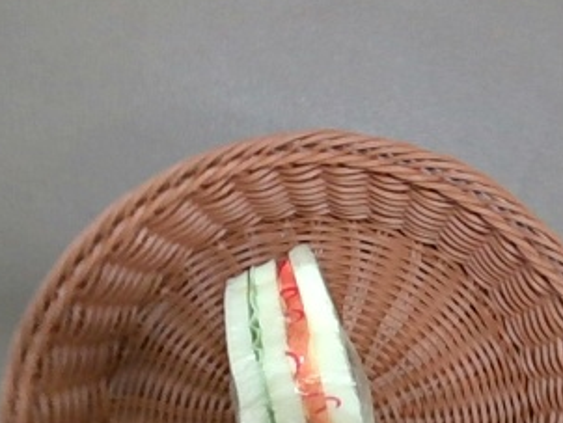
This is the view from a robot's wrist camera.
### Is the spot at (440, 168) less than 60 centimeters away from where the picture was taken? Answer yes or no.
Yes

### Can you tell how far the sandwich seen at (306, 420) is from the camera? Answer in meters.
0.276 meters

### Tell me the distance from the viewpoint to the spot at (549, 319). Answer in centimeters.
33.1 centimeters

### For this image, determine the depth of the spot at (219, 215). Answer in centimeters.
35.0 centimeters

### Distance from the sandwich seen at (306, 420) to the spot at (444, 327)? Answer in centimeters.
11.5 centimeters

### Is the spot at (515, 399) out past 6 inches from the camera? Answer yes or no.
Yes

